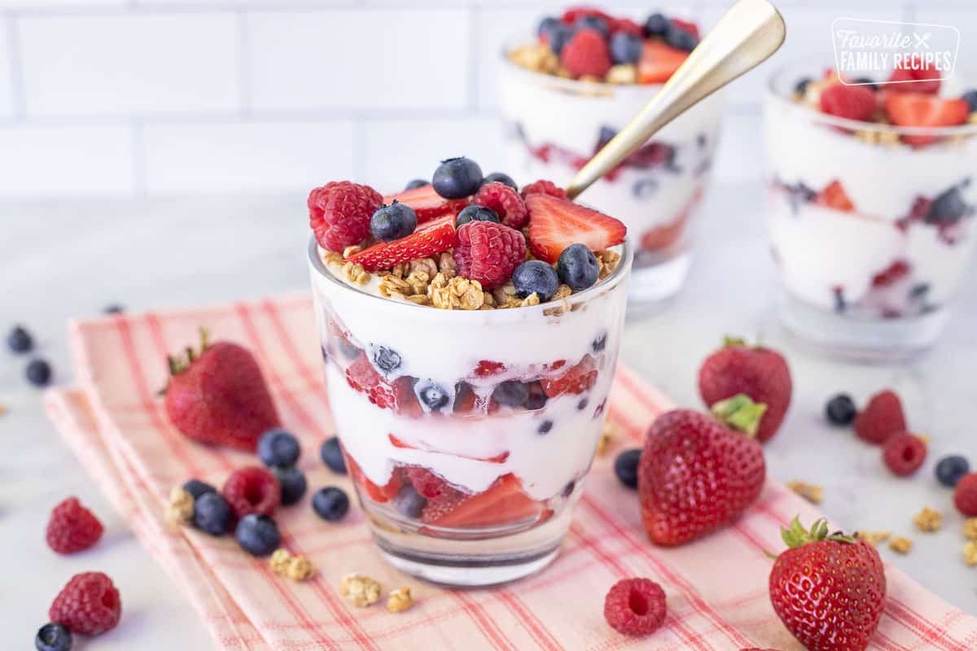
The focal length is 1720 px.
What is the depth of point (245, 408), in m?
0.556
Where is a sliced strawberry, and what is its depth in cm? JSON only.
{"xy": [409, 246], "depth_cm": 44.8}
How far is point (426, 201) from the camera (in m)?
0.476
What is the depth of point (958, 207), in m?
0.596
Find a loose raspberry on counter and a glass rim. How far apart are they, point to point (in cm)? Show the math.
Loose raspberry on counter: at (87, 605), depth ≈ 46.9 cm
Glass rim: at (511, 312), depth ≈ 43.7 cm
Offset in the image plane ≈ 14.0 cm
Depth offset = 46.9 − 43.7 = 3.2 cm
Total distance = √(offset in the image plane² + depth offset²) = √(14.0² + 3.2²) = 14.4 cm
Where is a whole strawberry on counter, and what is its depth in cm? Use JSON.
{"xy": [700, 469], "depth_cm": 50.4}
